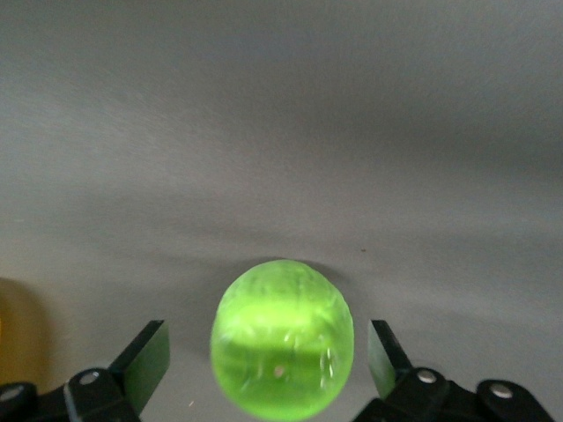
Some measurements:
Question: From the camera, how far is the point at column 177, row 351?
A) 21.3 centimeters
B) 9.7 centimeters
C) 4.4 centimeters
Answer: A

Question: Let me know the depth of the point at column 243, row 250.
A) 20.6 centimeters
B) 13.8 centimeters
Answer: A

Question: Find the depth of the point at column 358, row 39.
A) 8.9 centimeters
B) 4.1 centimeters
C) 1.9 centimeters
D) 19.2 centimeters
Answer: D

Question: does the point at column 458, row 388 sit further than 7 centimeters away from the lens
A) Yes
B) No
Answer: A

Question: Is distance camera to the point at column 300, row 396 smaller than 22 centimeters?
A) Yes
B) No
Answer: A

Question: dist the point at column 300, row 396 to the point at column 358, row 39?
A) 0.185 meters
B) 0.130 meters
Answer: A

